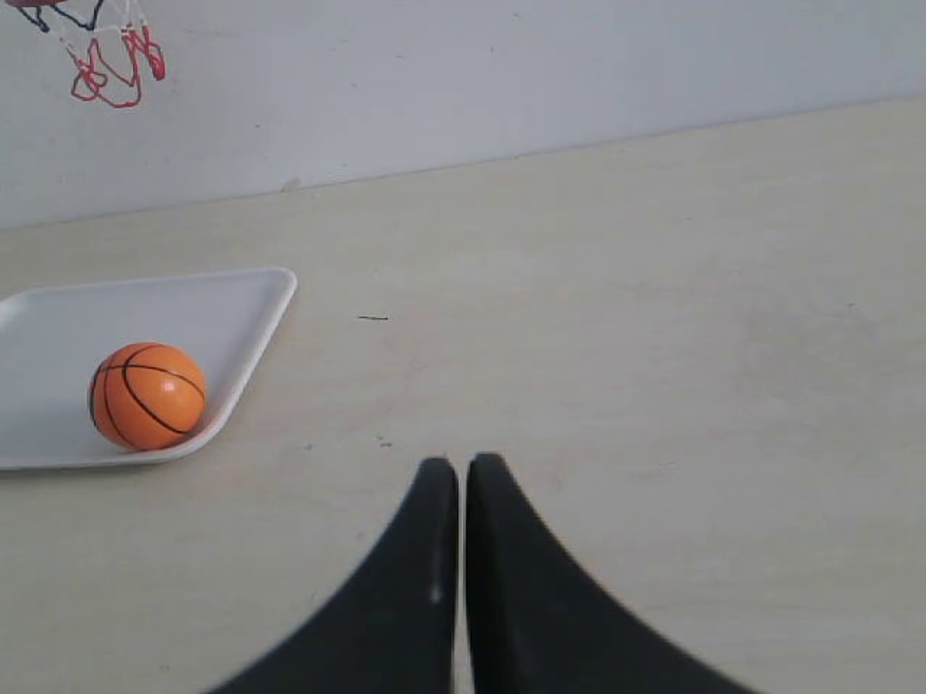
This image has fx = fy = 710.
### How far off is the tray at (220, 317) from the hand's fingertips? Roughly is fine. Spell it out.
seventeen inches

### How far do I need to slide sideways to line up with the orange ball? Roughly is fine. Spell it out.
left by six inches

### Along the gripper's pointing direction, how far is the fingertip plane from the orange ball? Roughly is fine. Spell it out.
nine inches

